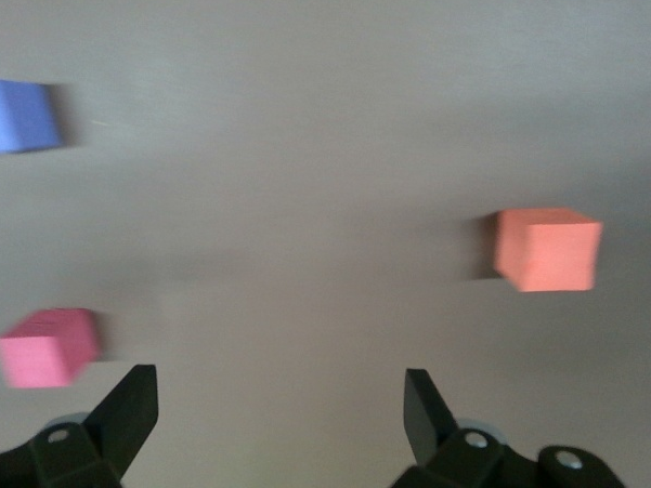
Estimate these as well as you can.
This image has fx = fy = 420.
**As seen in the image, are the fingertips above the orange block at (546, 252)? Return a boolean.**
False.

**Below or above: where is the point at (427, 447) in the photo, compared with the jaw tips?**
In the photo, the point at (427, 447) is below the jaw tips.

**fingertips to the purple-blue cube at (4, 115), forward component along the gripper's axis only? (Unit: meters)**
Approx. 0.198 meters.

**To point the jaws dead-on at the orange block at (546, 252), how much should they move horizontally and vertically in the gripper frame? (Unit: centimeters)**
The in-plane displacement from the gripper axis to the orange block at (546, 252) amounts to 21.6 centimeters right and 2.8 centimeters up.

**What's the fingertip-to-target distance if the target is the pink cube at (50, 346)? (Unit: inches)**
It measures 13.9 inches.

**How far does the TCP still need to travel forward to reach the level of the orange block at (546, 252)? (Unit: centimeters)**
19.9 centimeters ahead.

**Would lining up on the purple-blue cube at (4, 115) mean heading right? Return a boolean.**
False

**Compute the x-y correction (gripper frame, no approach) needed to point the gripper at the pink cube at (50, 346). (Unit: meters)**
The sideways and vertical offset from the gripper's axis to the pink cube at (50, 346) is 0.246 meters left and 0.072 meters down.

